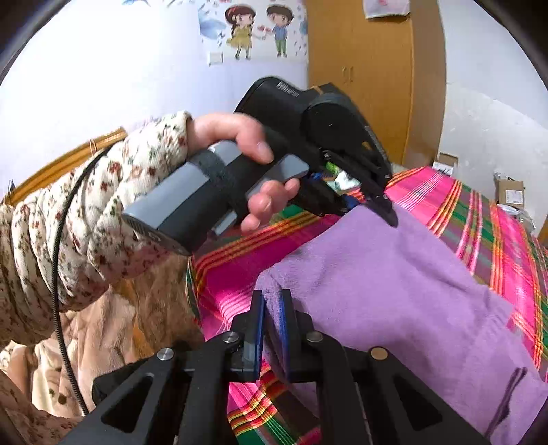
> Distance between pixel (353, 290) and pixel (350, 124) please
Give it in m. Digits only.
0.127
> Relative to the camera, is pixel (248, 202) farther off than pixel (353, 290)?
Nope
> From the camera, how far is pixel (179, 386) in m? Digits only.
0.058
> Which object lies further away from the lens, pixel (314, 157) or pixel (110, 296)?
pixel (110, 296)
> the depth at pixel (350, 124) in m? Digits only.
0.131
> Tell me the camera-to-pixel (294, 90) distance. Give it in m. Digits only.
0.120
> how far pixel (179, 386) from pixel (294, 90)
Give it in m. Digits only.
0.179
